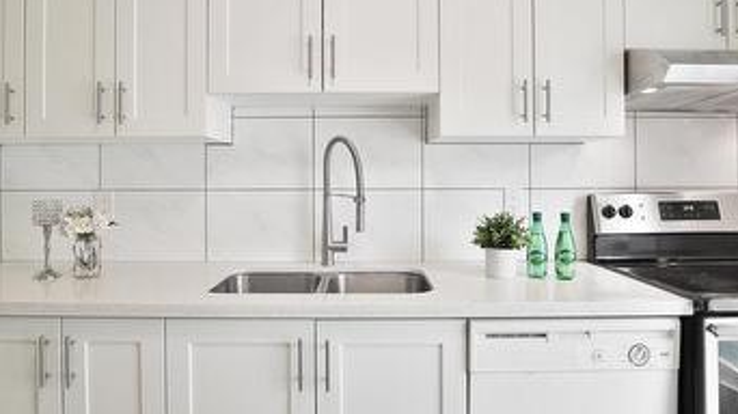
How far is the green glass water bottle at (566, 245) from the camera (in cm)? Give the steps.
Opposite edges: (565, 211), (565, 280)
True span: about 24.0 cm
Apparent span = 280 - 211 = 69 px
Focal length: about 550 px
Distance = focal length * true span / apparent span = 550 * 24.0 / 69 = 191.3 cm
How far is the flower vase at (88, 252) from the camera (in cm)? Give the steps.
Opposite edges: (86, 232), (86, 278)
True span: about 16.3 cm
Apparent span = 278 - 232 = 46 px
Distance = focal length * true span / apparent span = 550 * 16.3 / 46 = 194.9 cm
